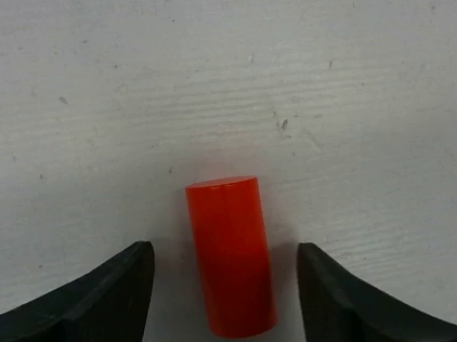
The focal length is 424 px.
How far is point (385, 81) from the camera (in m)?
0.164
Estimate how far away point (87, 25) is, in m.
0.148
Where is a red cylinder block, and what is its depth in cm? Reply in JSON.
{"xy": [232, 260], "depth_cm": 14.2}
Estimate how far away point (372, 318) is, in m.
0.080
